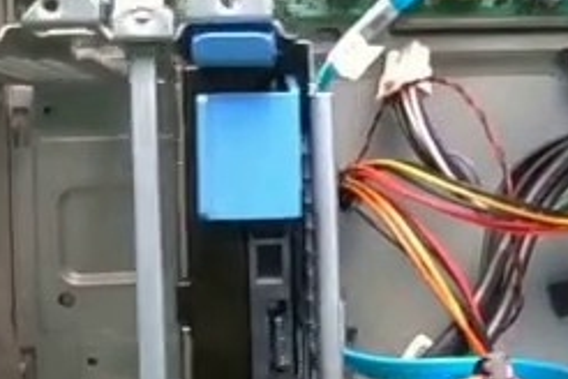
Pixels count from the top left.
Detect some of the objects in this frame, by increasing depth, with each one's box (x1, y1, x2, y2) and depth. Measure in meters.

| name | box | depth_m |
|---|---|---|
| blue plastic latch | [189, 28, 279, 69] | 0.181 |
| blue plastic latch | [194, 88, 302, 222] | 0.188 |

